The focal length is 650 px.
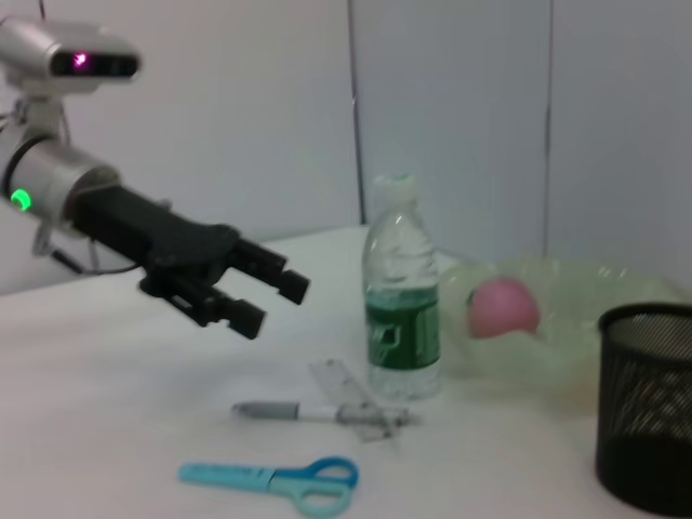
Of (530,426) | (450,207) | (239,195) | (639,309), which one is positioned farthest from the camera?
(239,195)

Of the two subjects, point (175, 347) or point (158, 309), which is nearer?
point (175, 347)

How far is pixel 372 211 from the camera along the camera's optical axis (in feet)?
3.43

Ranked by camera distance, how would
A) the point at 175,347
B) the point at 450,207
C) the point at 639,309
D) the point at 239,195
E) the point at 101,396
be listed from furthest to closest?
the point at 239,195, the point at 450,207, the point at 175,347, the point at 101,396, the point at 639,309

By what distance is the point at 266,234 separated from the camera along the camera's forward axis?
3.300 feet

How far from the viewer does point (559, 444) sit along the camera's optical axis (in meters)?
0.46

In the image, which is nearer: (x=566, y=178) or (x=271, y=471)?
(x=271, y=471)

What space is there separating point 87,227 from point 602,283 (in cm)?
46.2

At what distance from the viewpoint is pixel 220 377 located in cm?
58.4

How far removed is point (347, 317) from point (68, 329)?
300mm

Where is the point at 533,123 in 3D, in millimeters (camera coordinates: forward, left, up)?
(688, -188, 144)

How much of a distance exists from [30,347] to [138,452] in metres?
0.26

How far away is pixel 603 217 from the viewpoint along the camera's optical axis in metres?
0.63

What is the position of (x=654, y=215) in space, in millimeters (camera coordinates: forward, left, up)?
(584, -266, 40)

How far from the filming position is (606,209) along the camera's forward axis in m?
0.63

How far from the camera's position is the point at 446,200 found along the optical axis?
2.813 feet

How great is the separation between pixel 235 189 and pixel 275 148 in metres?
0.09

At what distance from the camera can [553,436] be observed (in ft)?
1.55

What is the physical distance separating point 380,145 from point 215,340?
437mm

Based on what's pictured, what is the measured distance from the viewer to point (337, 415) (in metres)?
0.50

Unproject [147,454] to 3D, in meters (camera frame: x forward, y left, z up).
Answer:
(0.478, 0.149, -0.140)

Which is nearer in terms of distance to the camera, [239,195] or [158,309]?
[158,309]

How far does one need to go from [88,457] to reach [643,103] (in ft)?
1.74
